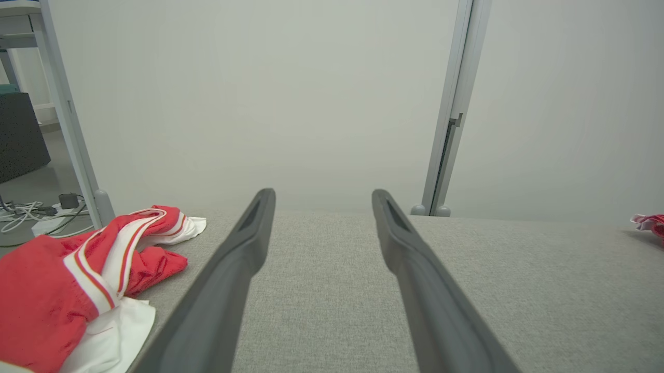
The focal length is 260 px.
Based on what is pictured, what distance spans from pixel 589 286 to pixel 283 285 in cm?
34.9

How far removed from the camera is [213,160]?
69.6cm

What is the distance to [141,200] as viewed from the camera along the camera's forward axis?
2.482 feet

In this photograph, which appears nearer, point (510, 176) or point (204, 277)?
point (204, 277)

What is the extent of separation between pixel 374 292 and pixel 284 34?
56.6 centimetres

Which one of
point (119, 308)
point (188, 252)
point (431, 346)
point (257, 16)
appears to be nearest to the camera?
point (431, 346)

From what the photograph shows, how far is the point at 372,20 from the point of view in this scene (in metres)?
0.555

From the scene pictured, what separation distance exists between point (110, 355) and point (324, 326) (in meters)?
0.177

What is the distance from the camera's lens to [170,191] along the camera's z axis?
0.740m

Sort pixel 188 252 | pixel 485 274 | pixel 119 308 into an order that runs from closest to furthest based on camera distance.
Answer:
pixel 119 308 → pixel 485 274 → pixel 188 252

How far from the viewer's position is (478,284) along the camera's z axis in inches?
10.98

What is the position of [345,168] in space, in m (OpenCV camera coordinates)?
(0.036, -0.031, 0.688)

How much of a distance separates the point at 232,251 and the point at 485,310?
27.3 cm

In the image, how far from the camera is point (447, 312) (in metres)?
0.058

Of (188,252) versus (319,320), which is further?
(188,252)

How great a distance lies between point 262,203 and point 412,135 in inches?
24.16

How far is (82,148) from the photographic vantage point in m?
0.702

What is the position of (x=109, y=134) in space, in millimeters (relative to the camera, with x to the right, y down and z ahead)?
(-616, -124, 680)

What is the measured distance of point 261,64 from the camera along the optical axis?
23.55 inches

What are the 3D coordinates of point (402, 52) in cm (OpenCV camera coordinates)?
(16.0, -29.1, 57.7)

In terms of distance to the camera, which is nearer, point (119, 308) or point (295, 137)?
point (119, 308)

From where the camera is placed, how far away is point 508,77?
23.02 inches

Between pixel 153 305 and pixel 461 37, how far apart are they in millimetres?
723
